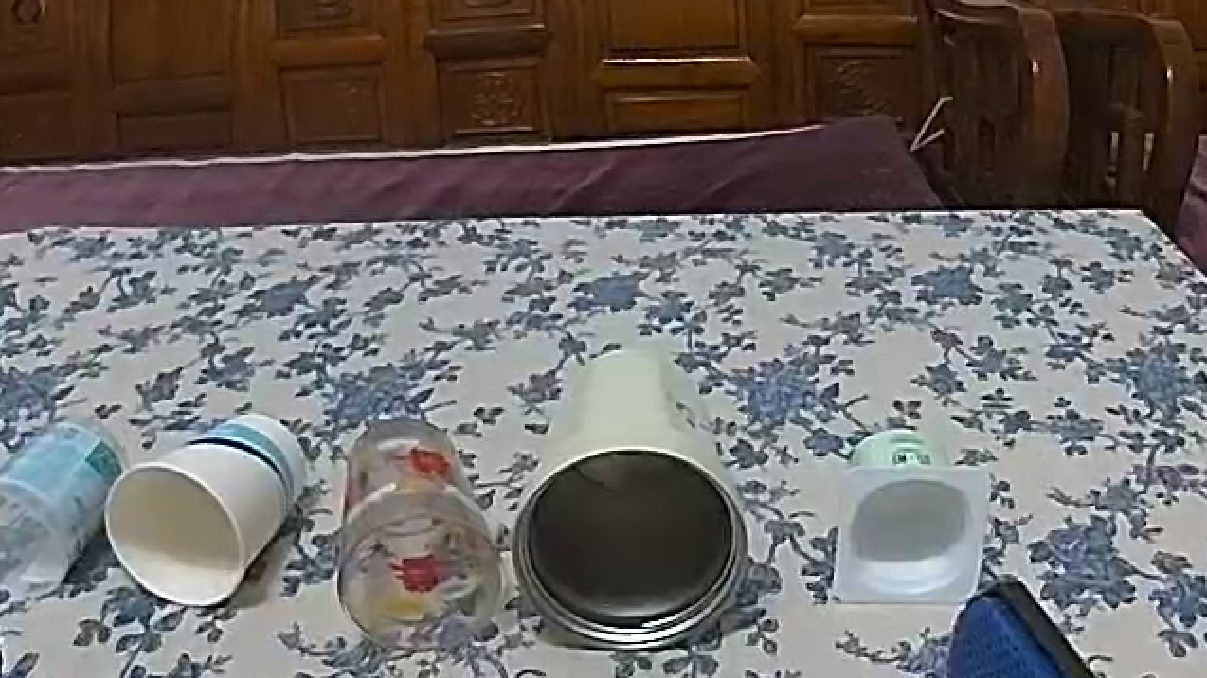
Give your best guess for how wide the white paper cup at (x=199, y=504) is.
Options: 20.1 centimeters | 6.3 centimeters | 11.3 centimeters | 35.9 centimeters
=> 6.3 centimeters
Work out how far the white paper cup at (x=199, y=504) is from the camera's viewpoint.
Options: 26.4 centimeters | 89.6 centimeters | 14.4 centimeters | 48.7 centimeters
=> 48.7 centimeters
